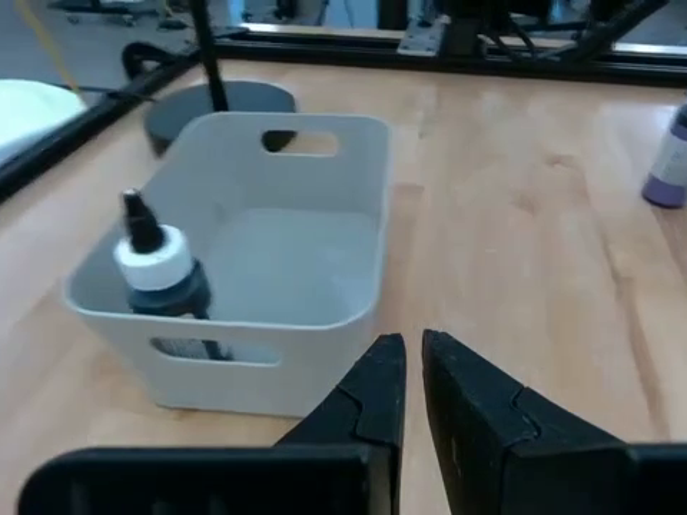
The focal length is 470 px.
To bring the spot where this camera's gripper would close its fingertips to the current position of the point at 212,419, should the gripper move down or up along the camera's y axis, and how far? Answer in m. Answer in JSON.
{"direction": "down", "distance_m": 0.064}

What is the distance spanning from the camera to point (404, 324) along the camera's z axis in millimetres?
286

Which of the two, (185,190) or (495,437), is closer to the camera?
(495,437)

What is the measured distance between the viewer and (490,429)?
62 millimetres

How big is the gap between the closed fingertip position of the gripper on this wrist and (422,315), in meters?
0.186

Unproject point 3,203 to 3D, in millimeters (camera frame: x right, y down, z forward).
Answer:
(-289, -46, 406)

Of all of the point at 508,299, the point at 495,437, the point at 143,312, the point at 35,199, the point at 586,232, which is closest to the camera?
the point at 495,437

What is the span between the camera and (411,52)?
2.025 ft

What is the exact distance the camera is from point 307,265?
1.073ft

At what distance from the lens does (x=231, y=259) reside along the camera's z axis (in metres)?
0.335

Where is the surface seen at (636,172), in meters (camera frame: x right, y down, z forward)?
(0.267, -0.078, 0.409)

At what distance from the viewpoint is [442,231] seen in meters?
0.355

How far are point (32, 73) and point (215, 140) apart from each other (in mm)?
3462

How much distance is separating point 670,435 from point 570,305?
9.2 cm

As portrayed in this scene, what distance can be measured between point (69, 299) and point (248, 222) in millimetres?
182

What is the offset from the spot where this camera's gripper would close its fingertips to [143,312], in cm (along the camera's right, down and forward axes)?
(-9.9, 0.3, 8.9)

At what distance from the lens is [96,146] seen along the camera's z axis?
0.479 m

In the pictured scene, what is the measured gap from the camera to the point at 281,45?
2.171 ft

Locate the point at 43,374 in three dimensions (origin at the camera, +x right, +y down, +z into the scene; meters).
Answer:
(-0.170, 0.066, 0.269)

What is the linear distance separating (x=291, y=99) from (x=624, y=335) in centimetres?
37.9

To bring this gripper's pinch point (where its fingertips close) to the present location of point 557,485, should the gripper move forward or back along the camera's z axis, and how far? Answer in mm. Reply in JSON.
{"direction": "back", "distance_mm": 64}

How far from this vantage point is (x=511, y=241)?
343 mm

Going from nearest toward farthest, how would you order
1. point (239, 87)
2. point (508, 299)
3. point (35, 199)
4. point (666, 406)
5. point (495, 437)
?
point (495, 437) < point (666, 406) < point (508, 299) < point (35, 199) < point (239, 87)

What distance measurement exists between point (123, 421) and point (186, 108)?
1.103 ft

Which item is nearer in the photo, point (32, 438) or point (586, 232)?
point (32, 438)

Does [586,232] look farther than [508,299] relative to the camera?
Yes

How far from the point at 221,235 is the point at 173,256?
15.4cm
